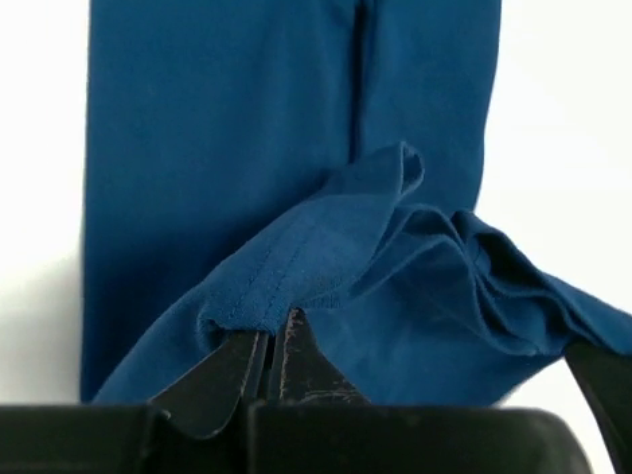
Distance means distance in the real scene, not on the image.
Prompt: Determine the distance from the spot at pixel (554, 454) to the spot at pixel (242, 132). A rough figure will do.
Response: 216mm

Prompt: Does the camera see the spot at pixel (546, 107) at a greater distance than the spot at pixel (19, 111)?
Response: Yes.

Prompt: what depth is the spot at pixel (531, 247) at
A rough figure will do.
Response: That's 346mm.

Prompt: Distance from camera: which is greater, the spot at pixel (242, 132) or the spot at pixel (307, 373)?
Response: The more distant is the spot at pixel (242, 132).

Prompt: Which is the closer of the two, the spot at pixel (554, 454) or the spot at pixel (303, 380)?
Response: Going with the spot at pixel (554, 454).

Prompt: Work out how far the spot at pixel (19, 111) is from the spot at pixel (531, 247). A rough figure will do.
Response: They're about 298mm apart.

